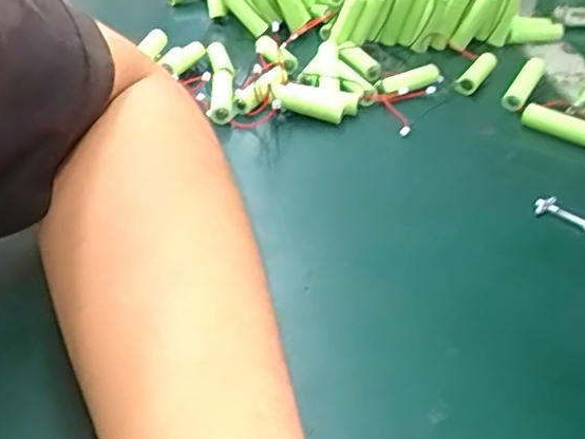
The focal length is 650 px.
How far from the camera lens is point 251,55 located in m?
0.49

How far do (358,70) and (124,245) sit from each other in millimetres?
286

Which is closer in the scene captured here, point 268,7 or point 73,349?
point 73,349

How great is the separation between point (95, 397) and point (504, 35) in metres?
0.48

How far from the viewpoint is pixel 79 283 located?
23.0cm

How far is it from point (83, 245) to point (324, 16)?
1.180ft

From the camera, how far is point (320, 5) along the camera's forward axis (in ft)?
1.77

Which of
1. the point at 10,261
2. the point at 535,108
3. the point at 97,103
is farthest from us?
the point at 535,108

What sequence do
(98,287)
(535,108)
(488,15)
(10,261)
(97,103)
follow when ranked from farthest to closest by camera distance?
(488,15) → (535,108) → (10,261) → (97,103) → (98,287)

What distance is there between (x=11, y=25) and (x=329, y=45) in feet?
0.92

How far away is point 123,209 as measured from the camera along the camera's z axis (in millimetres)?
240

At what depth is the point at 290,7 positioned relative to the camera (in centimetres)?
53.8

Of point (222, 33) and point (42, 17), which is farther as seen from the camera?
point (222, 33)

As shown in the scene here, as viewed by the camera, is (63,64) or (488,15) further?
(488,15)

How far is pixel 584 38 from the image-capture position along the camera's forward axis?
0.65m

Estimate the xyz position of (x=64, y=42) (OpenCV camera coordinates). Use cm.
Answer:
(-8.7, -6.8, 24.6)

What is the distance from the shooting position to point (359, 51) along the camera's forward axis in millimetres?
478

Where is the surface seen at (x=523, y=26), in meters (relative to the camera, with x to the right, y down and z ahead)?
(0.205, -0.172, 0.576)

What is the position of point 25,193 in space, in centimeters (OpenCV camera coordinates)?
(-10.1, -1.0, 24.3)

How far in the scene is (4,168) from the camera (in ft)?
0.75

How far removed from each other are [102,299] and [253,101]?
22.4 centimetres

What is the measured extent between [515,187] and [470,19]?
214mm

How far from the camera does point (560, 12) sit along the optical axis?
0.64m
